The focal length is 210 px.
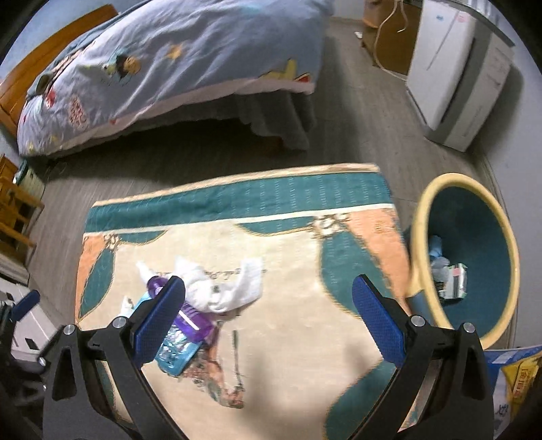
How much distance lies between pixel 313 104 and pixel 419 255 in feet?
2.315

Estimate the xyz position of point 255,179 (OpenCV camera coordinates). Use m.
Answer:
(-0.017, -0.056, 0.273)

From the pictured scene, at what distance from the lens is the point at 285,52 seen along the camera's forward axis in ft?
0.778

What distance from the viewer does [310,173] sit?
26.9cm

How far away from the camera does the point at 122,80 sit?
0.342 metres

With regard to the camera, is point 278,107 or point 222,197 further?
point 278,107

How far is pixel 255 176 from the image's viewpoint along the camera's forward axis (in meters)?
0.275

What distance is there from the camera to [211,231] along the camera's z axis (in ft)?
0.836

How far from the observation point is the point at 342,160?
1.859 ft

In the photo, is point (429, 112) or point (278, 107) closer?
point (278, 107)

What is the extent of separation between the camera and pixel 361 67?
33.55 inches

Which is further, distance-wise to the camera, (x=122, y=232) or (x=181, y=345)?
(x=122, y=232)

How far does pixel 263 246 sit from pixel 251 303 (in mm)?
66

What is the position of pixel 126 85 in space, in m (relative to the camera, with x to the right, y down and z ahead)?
(-0.365, -0.350, 0.353)

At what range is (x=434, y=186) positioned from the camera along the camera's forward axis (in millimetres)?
210

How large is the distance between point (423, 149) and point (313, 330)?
2.416 feet

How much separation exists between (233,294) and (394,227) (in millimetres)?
203
